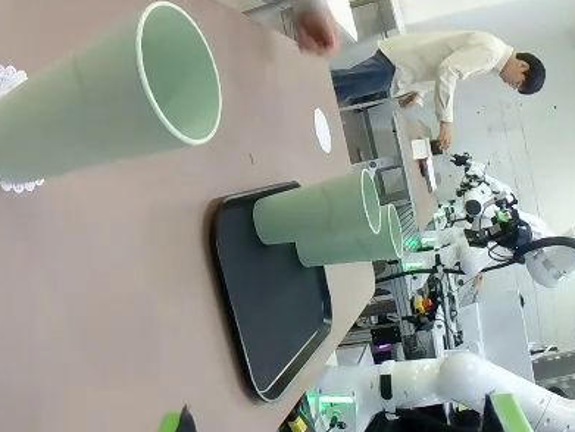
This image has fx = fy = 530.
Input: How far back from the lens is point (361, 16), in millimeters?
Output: About 4083 millimeters.
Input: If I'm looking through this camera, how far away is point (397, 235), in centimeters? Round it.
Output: About 85 centimeters.
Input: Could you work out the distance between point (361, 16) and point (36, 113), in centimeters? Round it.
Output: About 415 centimeters.
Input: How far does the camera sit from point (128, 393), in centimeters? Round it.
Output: About 43 centimeters.
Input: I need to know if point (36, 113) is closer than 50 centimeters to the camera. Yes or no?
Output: Yes.
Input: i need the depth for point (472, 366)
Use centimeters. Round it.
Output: About 103 centimeters.
